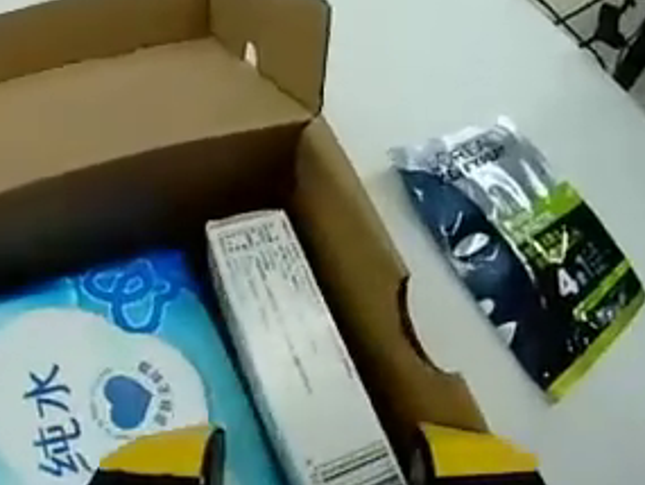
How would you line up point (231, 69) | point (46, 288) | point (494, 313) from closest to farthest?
point (46, 288) < point (231, 69) < point (494, 313)

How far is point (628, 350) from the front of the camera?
23.0 centimetres

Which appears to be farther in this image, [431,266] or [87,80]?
[431,266]

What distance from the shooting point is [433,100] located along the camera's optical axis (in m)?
0.305

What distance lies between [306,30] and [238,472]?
0.463ft

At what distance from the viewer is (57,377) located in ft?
0.400

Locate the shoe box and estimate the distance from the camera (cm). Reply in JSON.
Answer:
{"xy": [44, 155], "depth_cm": 13.1}

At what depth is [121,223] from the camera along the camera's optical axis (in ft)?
0.493

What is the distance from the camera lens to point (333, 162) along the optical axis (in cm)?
14.4

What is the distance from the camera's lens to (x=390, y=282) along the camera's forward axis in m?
0.129

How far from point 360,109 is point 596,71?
0.884 ft

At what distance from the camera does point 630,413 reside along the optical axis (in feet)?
0.689

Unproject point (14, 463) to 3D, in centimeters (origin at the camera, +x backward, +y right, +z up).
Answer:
(-10.6, -8.8, -6.5)

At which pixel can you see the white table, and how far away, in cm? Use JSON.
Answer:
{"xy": [462, 55], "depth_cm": 34.2}

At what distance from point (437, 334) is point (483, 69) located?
0.734 feet

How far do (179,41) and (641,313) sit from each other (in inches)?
12.84

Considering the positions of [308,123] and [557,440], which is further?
[557,440]

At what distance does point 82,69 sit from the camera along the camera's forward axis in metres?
0.222

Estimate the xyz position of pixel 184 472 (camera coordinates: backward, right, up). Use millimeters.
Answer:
(-88, -28, -48)
